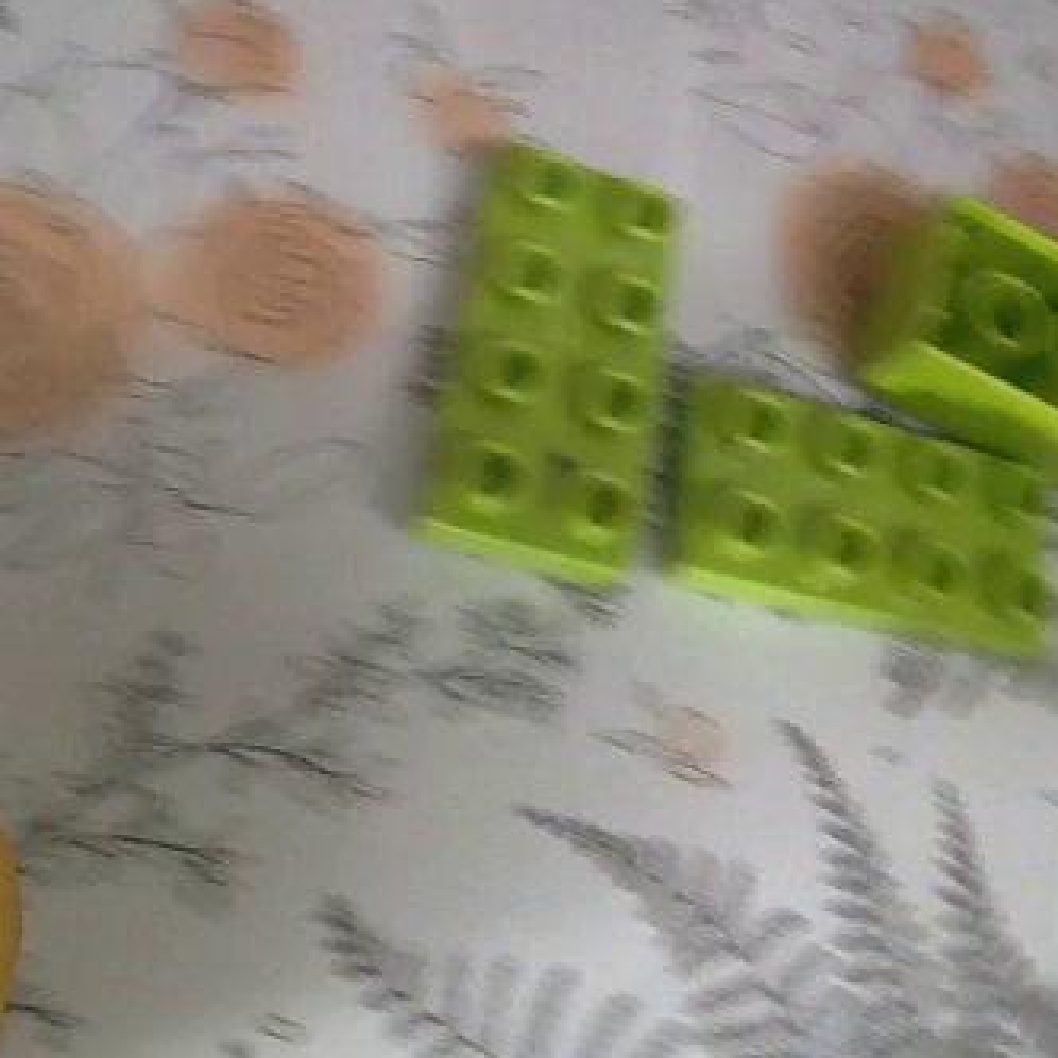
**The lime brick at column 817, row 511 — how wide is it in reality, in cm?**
3.2

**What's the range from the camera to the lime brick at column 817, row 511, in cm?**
18.8

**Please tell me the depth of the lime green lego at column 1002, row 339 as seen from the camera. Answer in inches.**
7.7

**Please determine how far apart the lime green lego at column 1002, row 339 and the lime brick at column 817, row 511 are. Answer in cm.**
4.2

